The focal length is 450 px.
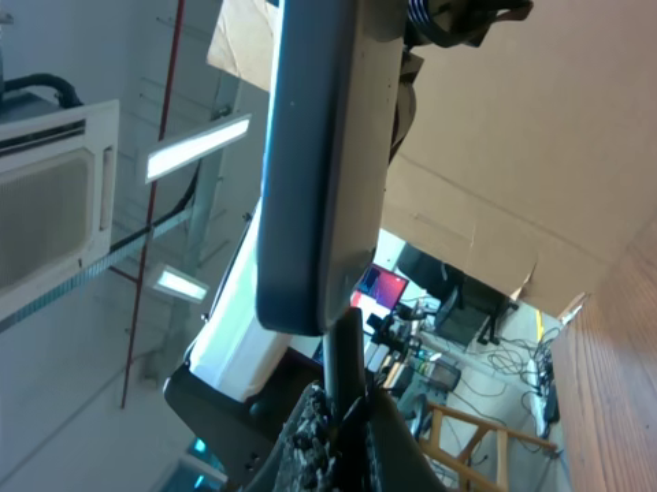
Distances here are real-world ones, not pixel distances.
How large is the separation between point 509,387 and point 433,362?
591 millimetres

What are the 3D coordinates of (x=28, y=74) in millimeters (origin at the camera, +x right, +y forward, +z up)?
(-1512, 2333, 869)

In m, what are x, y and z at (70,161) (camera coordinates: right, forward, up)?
(-1.264, 2.265, 0.415)

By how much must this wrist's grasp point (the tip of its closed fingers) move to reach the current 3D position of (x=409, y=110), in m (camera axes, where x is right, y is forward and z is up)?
(0.042, 0.167, 0.116)

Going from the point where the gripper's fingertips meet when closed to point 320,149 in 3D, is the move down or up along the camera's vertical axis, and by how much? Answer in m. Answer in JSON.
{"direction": "up", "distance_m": 0.046}

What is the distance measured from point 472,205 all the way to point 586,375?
330mm

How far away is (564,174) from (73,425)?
497.6 cm

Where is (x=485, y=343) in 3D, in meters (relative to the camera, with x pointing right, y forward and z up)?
(1.242, 3.432, -0.774)

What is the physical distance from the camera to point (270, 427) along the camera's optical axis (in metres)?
0.321

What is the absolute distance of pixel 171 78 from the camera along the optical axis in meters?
3.246

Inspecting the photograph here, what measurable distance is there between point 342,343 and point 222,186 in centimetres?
425.4

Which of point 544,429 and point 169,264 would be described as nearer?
point 544,429

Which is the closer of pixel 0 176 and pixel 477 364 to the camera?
pixel 0 176

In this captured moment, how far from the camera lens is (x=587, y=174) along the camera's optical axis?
2.300 ft

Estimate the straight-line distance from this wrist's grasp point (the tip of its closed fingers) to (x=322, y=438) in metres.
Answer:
0.028

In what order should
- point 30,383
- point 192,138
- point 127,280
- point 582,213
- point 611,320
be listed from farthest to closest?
point 127,280, point 30,383, point 192,138, point 582,213, point 611,320

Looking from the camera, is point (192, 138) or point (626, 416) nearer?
point (626, 416)

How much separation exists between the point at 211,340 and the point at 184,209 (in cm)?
386.4

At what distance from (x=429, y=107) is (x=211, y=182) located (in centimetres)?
348.5

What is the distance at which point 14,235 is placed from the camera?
216.1 centimetres

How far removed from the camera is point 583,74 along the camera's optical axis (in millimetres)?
646

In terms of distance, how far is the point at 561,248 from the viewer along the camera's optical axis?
760 millimetres

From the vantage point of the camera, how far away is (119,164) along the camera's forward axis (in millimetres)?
3244

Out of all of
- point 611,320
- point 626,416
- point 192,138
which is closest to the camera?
point 626,416

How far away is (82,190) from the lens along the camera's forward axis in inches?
94.97

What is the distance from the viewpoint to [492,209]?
76.4 centimetres

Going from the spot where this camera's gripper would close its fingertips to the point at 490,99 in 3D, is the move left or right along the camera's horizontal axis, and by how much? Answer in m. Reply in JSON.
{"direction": "right", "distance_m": 0.253}
